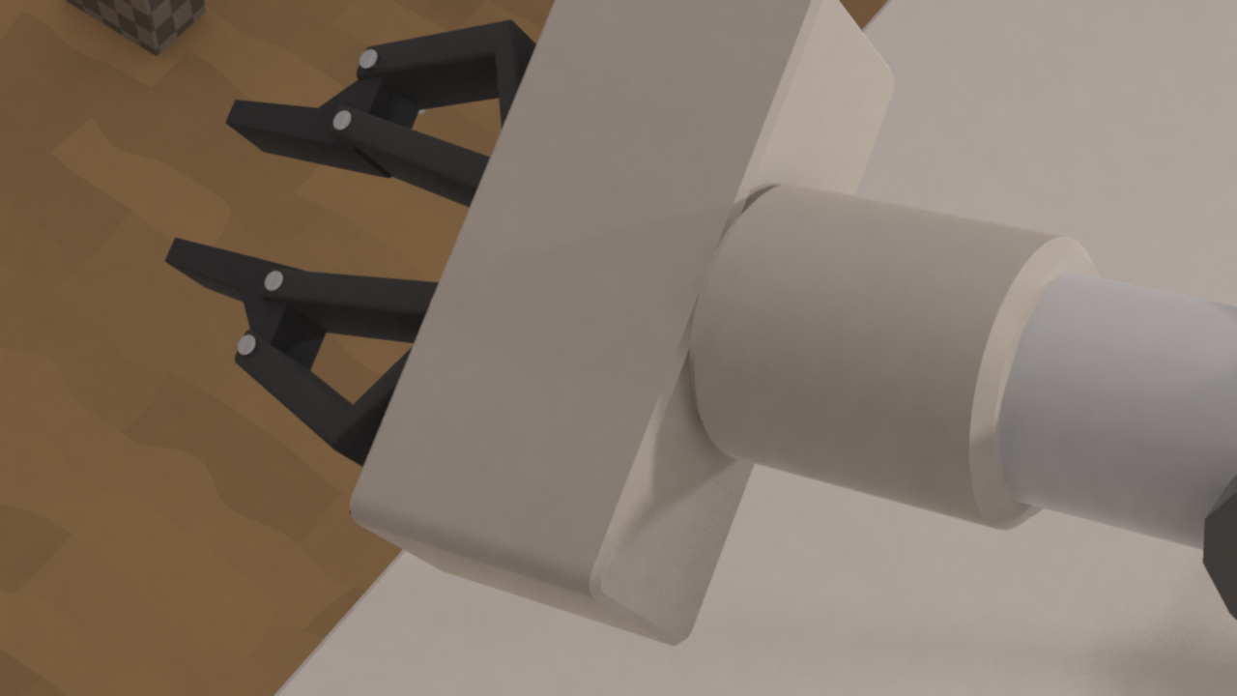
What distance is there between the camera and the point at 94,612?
1.827 meters

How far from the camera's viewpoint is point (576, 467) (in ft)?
1.449

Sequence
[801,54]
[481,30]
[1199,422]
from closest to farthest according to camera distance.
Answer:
[1199,422] → [801,54] → [481,30]

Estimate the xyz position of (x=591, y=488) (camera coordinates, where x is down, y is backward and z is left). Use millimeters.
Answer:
(26, -439, 5)

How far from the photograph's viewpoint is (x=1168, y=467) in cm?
39.6

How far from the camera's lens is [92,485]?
1889 mm

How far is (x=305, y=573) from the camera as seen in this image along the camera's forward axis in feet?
6.065

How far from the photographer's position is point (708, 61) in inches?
18.19

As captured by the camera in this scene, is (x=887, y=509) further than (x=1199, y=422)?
Yes

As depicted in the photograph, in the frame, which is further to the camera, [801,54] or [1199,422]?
[801,54]

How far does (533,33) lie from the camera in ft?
7.077

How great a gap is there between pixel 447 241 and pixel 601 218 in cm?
157.5

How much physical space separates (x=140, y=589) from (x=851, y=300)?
1489 millimetres

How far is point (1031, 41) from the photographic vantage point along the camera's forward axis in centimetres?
93.6

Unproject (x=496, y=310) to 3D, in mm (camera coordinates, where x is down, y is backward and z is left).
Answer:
(-7, -463, 24)

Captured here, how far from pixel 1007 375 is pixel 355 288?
0.491 ft

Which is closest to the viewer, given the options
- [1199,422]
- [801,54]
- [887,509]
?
[1199,422]

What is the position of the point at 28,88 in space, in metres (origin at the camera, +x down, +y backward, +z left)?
(-0.232, -2.112, 0.527)

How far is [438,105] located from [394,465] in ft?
0.335

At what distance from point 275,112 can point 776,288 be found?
14.9 centimetres

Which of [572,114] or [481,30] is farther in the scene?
[481,30]

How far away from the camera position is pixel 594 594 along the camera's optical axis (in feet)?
1.424

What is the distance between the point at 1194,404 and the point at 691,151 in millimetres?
113
